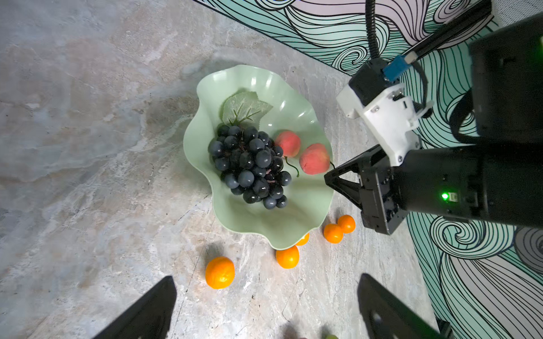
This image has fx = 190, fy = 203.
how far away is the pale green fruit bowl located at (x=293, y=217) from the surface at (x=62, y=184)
About 24.3 cm.
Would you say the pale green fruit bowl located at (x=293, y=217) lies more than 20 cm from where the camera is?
Yes.
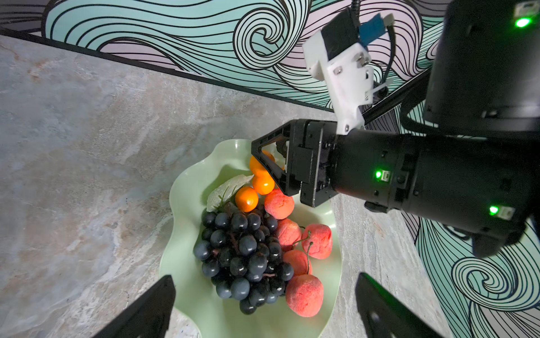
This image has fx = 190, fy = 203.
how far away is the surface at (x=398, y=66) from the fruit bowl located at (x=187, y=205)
About 58.7 cm.
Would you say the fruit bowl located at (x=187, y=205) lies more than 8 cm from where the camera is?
Yes.
